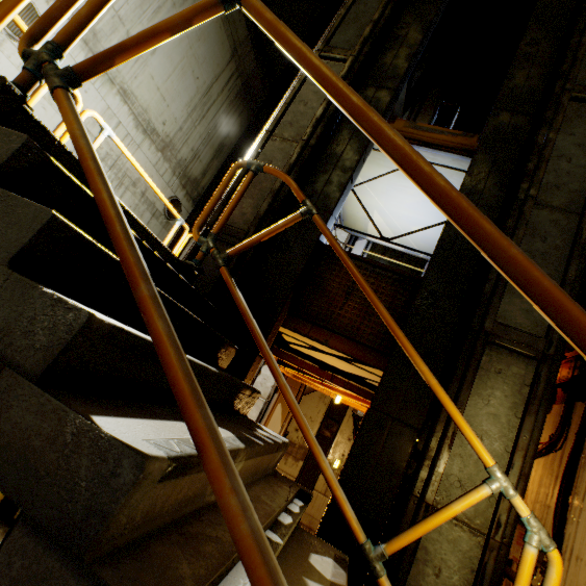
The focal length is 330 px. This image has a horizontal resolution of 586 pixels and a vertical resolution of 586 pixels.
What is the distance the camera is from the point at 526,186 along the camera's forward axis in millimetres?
3460

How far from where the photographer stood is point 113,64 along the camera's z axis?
175cm

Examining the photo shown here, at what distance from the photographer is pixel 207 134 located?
11849 mm

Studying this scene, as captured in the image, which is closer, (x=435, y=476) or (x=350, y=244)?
(x=435, y=476)

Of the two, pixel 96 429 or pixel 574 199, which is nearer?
pixel 96 429

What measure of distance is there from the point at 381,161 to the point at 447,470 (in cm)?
456

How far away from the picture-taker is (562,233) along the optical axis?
10.5 feet

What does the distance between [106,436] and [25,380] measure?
32cm

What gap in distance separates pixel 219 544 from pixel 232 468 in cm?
40

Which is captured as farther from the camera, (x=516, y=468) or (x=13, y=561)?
(x=516, y=468)

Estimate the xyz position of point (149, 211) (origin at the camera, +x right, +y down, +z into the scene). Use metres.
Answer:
(-4.55, -2.54, 10.70)

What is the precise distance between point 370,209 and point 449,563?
5.67m

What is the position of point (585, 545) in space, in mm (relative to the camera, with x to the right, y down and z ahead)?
(3968, 3438, 4343)

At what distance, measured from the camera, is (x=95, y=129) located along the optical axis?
8.34 metres

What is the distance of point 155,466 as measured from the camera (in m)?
0.82

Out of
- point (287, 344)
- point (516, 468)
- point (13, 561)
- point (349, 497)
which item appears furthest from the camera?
point (287, 344)

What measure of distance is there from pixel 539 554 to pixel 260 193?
6842 millimetres

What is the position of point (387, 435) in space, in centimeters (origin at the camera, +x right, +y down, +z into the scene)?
(88, 133, 303)

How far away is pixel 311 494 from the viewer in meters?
2.34

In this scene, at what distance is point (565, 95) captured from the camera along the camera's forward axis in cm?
373

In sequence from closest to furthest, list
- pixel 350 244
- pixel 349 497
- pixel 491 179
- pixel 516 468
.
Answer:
pixel 516 468, pixel 349 497, pixel 491 179, pixel 350 244

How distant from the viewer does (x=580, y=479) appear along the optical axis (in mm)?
4973

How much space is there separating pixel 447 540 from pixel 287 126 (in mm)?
4572
